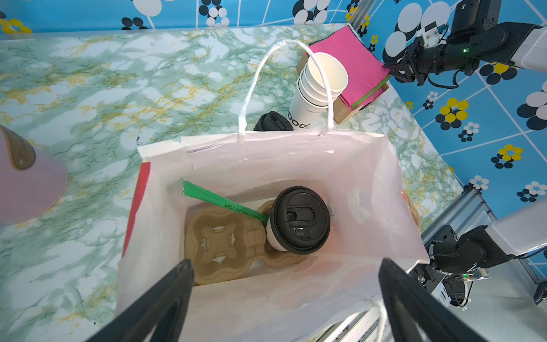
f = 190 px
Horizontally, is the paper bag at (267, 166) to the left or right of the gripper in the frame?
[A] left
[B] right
[A] left
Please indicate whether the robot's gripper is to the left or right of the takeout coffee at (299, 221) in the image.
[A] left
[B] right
[A] left
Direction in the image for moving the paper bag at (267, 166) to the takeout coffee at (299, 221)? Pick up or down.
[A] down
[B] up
[A] down
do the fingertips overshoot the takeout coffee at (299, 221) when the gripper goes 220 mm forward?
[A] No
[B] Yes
[B] Yes
